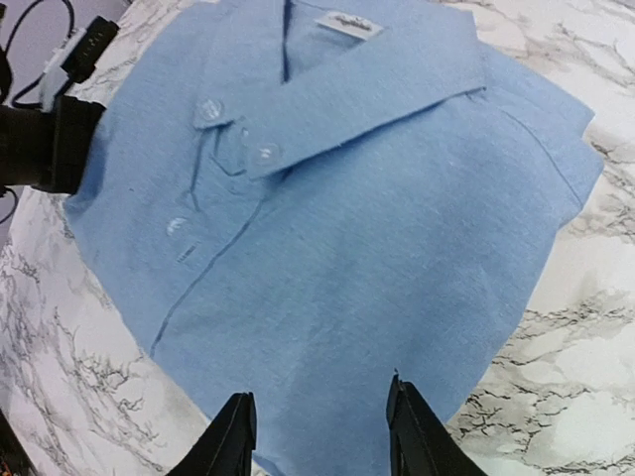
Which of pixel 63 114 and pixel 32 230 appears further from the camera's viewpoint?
pixel 32 230

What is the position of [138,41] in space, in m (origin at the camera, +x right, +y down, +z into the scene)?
(-0.245, -0.278, 0.394)

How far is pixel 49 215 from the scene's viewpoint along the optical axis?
0.353 m

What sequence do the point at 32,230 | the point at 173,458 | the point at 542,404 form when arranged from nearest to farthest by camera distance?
1. the point at 542,404
2. the point at 173,458
3. the point at 32,230

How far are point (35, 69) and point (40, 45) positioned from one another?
4.5 centimetres

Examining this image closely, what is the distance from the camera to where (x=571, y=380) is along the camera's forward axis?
14.1 cm

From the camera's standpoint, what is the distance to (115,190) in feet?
0.622

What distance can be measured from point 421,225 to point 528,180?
63 mm

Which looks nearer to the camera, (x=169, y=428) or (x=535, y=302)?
(x=535, y=302)

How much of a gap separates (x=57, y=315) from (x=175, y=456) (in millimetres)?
211

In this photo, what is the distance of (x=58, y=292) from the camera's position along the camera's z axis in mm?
305

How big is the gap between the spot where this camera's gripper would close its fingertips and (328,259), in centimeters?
7.5

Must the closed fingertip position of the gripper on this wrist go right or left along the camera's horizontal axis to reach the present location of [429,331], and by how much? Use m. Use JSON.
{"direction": "right", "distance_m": 0.054}

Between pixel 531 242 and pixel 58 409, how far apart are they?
1.436ft

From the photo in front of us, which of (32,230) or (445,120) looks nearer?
(445,120)

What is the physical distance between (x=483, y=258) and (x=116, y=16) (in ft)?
2.294

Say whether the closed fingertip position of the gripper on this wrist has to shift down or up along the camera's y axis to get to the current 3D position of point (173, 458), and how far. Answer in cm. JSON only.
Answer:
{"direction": "down", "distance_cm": 11.8}

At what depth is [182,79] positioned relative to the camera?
18.8 centimetres

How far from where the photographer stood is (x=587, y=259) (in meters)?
0.156

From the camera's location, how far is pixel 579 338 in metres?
0.146

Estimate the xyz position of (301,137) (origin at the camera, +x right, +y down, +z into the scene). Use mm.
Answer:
(-4, -47, 160)

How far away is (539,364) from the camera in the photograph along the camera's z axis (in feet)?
0.498

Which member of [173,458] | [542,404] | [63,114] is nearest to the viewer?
[542,404]

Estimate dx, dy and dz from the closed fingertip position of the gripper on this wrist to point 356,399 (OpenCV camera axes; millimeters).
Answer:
(21, 24, 52)

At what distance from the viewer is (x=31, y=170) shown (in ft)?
0.579

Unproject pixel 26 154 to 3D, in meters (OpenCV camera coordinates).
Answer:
(-0.188, -0.054, 0.169)

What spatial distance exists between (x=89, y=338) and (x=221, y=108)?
0.251 m
